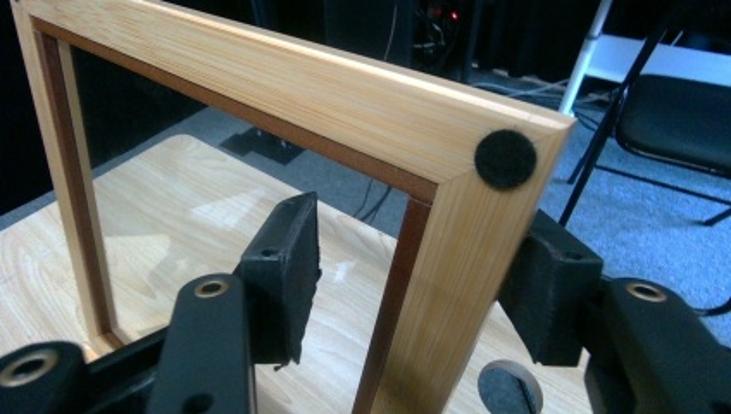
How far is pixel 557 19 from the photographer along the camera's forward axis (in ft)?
5.172

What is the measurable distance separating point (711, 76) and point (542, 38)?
706 mm

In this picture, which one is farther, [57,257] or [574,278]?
[57,257]

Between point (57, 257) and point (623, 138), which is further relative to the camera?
point (623, 138)

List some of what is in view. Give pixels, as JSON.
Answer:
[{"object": "lid", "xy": [328, 95]}]

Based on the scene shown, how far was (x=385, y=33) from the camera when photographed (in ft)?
4.066

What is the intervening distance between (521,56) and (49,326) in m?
1.930

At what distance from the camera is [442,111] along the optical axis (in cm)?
6.4

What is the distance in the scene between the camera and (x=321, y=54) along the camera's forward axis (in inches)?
2.87

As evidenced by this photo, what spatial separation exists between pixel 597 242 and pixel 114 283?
1.246 m

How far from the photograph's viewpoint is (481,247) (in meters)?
0.068

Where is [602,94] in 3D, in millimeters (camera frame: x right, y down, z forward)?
(1051, -502, 1636)

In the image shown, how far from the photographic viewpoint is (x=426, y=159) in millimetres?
68

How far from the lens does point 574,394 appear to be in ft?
0.959

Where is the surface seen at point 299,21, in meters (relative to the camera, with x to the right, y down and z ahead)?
(-0.206, -0.592, 1.183)

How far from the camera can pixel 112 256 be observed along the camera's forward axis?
0.214 meters

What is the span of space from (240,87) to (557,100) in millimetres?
1859

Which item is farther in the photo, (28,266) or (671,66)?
(671,66)
